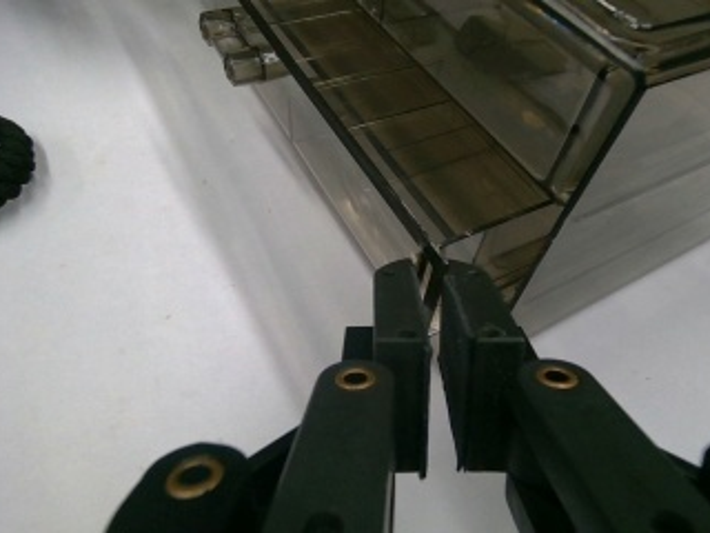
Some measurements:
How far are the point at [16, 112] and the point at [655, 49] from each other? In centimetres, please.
The direct distance between the point at [16, 112] and the point at [655, 49] works out to 24.0 cm.
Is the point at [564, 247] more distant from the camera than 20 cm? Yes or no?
No
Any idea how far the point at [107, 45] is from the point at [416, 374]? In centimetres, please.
Measured in 3D, the distance from the point at [107, 45] to the point at [416, 374] is 25.3 cm.
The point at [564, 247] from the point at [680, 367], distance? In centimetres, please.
A straight line from the point at [564, 247] to the point at [680, 367] would be 8.7 cm long.
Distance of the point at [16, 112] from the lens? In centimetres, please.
The point at [16, 112] appears at a camera distance of 21.4 cm.
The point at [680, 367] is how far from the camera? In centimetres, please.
The distance from the camera to the point at [680, 367] is 15.7 cm.
